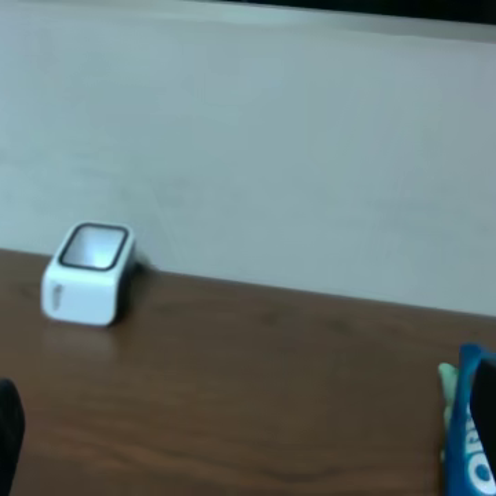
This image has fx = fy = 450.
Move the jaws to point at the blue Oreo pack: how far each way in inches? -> right: 7.1 inches, down: 9.1 inches
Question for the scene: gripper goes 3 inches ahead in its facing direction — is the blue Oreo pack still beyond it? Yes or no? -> yes
